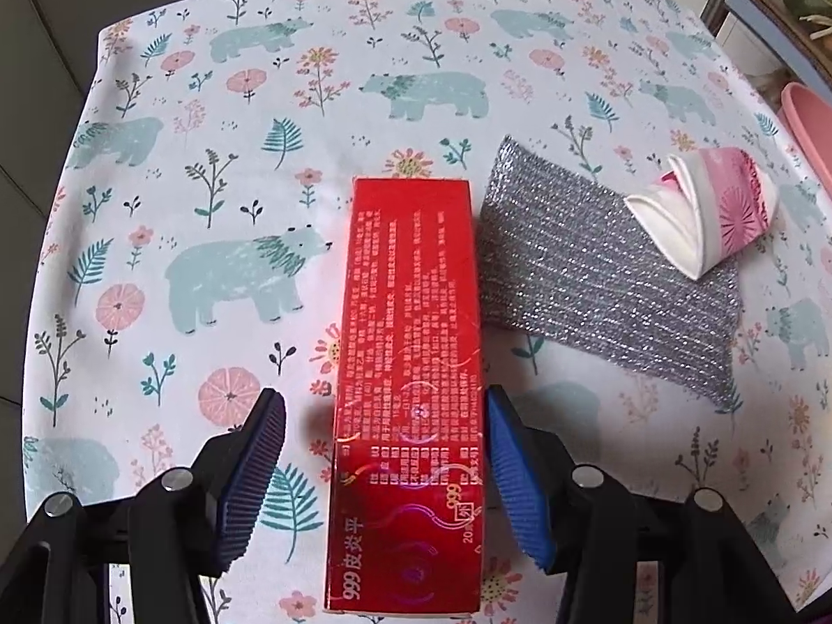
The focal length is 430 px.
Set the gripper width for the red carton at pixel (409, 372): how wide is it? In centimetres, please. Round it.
It measures about 4 centimetres.
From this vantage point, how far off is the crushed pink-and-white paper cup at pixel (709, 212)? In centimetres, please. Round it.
The depth is 13 centimetres.
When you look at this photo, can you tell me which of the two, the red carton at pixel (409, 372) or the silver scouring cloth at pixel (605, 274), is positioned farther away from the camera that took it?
The silver scouring cloth sits farther back.
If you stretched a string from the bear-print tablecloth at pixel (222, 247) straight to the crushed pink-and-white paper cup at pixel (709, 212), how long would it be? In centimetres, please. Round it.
The distance is about 20 centimetres.
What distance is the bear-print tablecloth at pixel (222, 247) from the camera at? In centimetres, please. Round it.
The camera is 16 centimetres from the bear-print tablecloth at pixel (222, 247).
